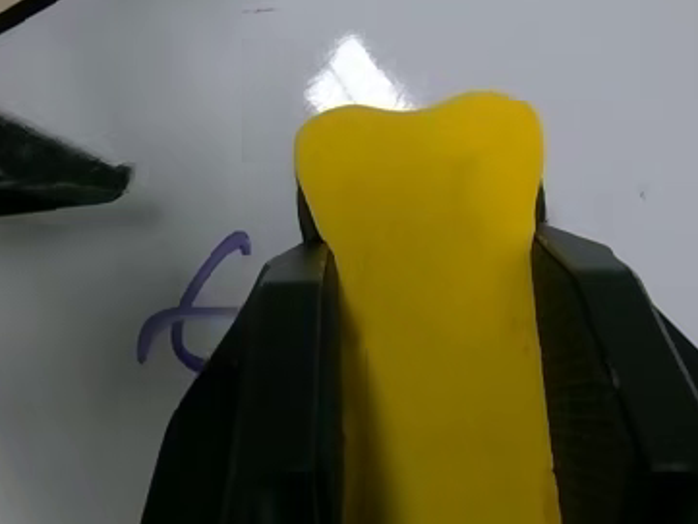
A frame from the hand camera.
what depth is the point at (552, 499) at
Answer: about 0.087 meters
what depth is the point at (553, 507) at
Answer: about 0.087 meters
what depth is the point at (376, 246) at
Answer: about 0.097 meters
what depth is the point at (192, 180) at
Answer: about 0.128 meters
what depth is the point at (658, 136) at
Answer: about 0.121 meters
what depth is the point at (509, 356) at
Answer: about 0.092 meters
